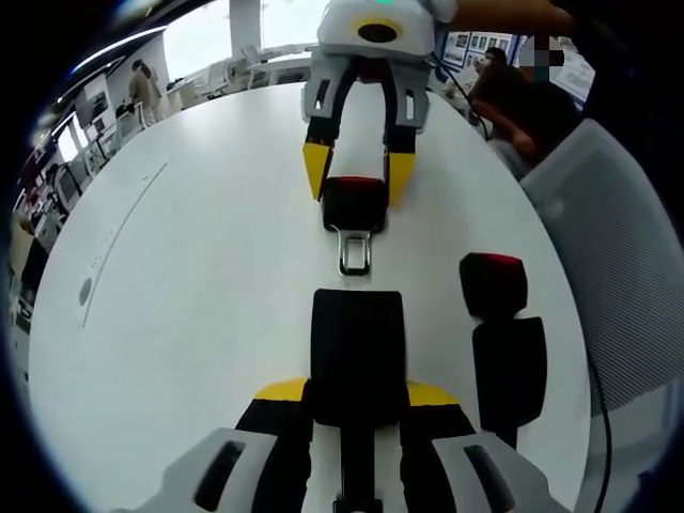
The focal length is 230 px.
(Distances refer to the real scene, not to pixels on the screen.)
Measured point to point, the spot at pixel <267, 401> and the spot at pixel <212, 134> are 0.43 m apart.
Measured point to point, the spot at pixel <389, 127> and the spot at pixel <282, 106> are 0.33 m apart.
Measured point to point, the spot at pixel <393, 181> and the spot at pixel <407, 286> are 0.09 m apart.
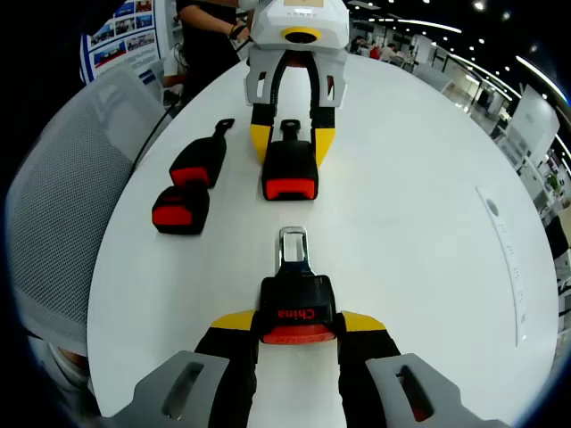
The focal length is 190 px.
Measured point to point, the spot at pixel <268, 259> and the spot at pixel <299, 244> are 0.03 m apart.
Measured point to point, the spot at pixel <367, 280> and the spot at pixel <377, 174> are 0.13 m apart.
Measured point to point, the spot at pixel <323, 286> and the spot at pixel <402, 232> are 0.11 m apart.
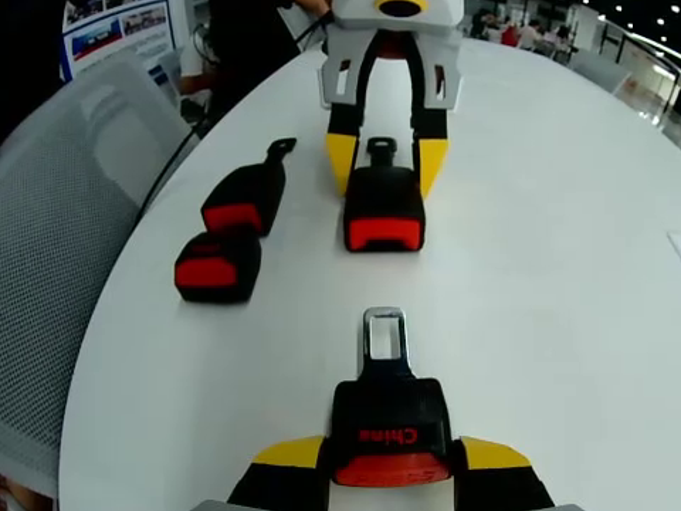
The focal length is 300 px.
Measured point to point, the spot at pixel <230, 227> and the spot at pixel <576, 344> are 0.24 m apart.
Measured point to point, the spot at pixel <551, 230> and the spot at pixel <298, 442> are 0.23 m apart.
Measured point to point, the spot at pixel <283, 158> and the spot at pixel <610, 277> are 0.32 m apart.
